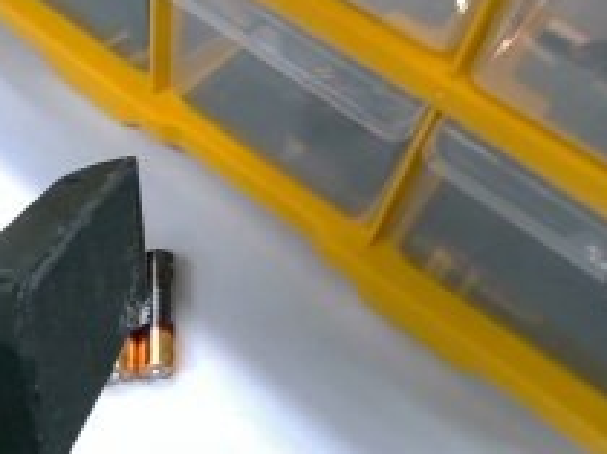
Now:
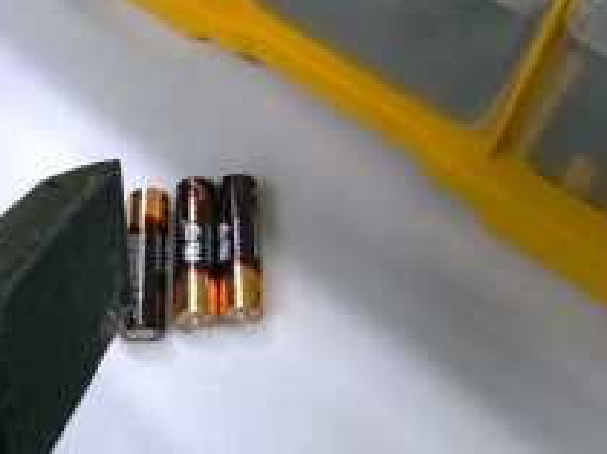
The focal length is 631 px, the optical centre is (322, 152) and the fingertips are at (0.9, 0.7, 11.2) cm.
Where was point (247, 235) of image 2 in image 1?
[164, 303]
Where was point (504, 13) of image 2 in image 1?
[379, 141]
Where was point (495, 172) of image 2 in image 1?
[373, 257]
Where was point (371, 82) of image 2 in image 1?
[275, 176]
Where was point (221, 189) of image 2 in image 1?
[144, 262]
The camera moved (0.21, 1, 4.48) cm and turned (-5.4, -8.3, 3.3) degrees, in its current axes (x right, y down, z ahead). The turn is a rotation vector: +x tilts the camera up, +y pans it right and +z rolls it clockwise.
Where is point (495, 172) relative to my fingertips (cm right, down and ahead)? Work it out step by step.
In image 1: (373, 257)
Lens distortion: small
With the camera's turn undone = (373, 257) rotated by (5.4, 8.3, -3.3) degrees = (470, 193)
Shift in x = 470 - 495 = -25 px
Pixels from centre = 470 - 322 = 148 px
Depth = (focal length * move right - pixels from centre * move ahead) / shift = (631 * 0.21 - 148 * 4.48) / (-25) = (132.51 - 663.04) / (-25) = -530.53 / (-25) = 21.2 cm
Right of the camera = (x - centre x) * depth / focal length = (495 - 322) * 21.2 / 631 = 5.8 cm
Down from the camera = (y - centre y) * depth / focal length = (172 - 152) * 21.2 / 631 = 0.7 cm
Offset = (right, down, depth) - fingertips = (5.8, 0.7, 21.2) - (0.9, 0.7, 11.2) = (4.9, 0.0, 10.0) cm
Between the fingers? no
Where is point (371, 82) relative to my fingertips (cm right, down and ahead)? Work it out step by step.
In image 1: (275, 176)
Lens distortion: small
With the camera's turn undone = (275, 176) rotated by (5.4, 8.3, -3.3) degrees = (366, 116)
Shift in y = 116 - 82 = 34 px
Pixels from centre = 116 - 152 = -36 px
Depth = (focal length * move down - pixels from centre * move ahead) / shift = (631 * 1 - (-36) * 4.48) / 34 = (631 - (-161.28)) / 34 = 792.28 / 34 = 23.3 cm
Right of the camera = (x - centre x) * depth / focal length = (371 - 322) * 23.3 / 631 = 1.8 cm
Down from the camera = (y - centre y) * depth / focal length = (82 - 152) * 23.3 / 631 = -2.6 cm
Offset = (right, down, depth) - fingertips = (1.8, -2.6, 23.3) - (0.9, 0.7, 11.2) = (0.9, -3.3, 12.1) cm
Between the fingers? no
